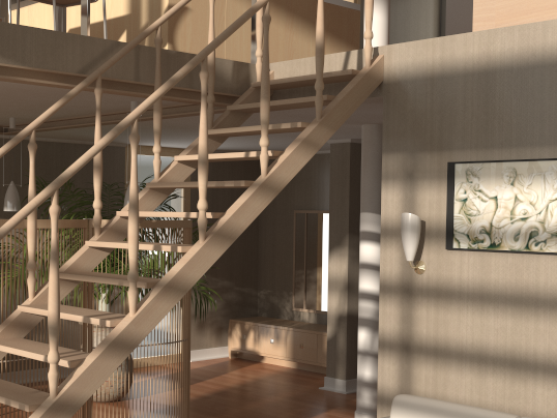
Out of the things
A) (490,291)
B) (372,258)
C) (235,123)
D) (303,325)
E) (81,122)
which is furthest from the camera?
(303,325)

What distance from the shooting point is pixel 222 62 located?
6.03 metres

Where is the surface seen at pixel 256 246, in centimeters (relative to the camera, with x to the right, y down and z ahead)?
(-27, 46, 1106)

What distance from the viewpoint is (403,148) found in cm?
540

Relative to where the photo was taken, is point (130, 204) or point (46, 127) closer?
point (130, 204)

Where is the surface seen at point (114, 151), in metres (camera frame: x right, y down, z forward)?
(-1.72, -0.60, 9.60)

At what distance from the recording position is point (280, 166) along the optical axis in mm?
4909

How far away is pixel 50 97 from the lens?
6400 millimetres

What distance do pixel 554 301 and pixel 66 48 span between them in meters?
2.99

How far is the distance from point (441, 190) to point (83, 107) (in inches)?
120

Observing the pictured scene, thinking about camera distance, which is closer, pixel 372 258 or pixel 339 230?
pixel 372 258

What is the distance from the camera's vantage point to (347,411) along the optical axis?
25.8ft

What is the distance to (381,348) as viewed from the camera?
5.49m

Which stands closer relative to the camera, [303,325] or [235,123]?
[235,123]

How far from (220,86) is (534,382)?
2.72m

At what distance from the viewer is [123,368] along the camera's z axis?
7959mm

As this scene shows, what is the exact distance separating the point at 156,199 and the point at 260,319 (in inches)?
211

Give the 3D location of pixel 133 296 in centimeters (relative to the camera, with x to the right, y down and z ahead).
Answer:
(-68, 41, 425)

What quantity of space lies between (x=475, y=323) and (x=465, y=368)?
0.87 feet

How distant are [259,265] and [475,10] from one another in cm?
619

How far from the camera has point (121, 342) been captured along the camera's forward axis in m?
4.19

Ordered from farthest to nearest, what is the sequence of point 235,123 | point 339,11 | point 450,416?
point 339,11 > point 235,123 > point 450,416

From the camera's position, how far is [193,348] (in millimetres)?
10366
